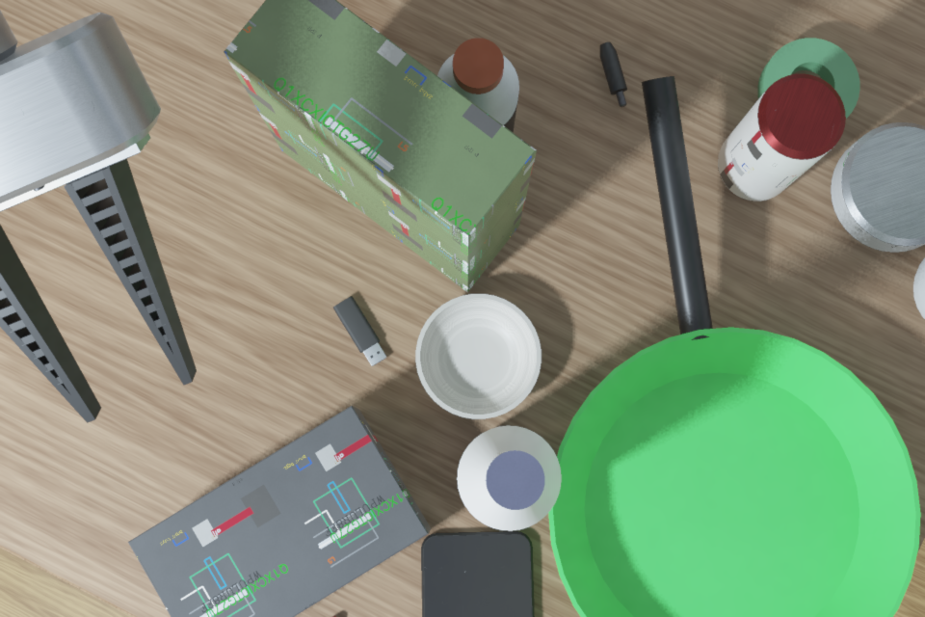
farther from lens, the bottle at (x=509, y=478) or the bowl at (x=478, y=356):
The bowl.
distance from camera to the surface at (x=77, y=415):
0.897 meters.
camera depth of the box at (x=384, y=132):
0.691 meters.
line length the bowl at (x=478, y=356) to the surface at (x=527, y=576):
0.152 meters.
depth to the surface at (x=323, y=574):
0.824 meters.
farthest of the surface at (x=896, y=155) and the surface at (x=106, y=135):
The surface at (x=896, y=155).
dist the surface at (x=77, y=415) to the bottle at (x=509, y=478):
0.371 meters.
